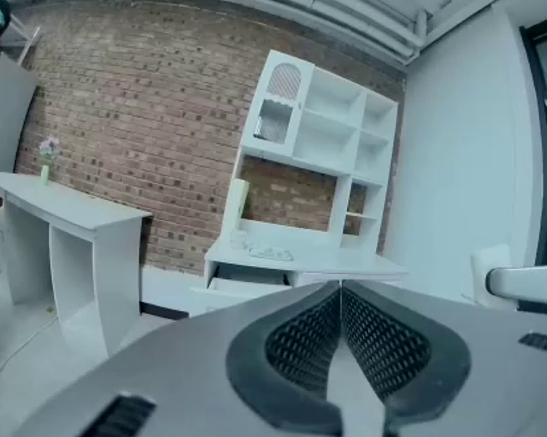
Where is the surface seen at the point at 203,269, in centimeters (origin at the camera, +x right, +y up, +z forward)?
(-50.4, -36.3, 147.6)

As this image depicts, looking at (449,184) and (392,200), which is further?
(392,200)

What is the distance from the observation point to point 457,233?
93.8cm

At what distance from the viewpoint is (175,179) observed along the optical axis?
4.518 feet

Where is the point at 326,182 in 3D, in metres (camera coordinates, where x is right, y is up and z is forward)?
(0.399, 0.278, 1.484)

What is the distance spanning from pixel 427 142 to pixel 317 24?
1.431 m

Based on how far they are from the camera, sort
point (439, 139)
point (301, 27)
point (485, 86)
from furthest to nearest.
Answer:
1. point (301, 27)
2. point (439, 139)
3. point (485, 86)

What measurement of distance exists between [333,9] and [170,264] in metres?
2.226

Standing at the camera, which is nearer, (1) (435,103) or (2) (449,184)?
(2) (449,184)

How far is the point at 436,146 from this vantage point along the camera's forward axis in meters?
1.119

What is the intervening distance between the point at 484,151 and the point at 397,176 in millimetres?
810

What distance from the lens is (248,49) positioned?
4.190ft

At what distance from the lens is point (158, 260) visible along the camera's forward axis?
1.431 metres

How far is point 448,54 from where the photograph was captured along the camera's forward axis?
2.986ft

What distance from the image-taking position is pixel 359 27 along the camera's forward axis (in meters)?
1.048

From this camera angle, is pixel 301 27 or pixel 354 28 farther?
pixel 301 27

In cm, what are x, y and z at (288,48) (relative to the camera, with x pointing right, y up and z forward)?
(3.2, 136.5, 130.0)

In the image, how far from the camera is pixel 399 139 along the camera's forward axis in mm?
1516

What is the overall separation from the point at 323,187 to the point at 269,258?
83.0 centimetres

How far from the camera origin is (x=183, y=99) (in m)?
1.299

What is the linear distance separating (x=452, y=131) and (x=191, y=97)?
1935 millimetres

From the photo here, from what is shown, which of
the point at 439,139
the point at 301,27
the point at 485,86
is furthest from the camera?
the point at 301,27

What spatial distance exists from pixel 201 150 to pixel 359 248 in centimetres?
133.4
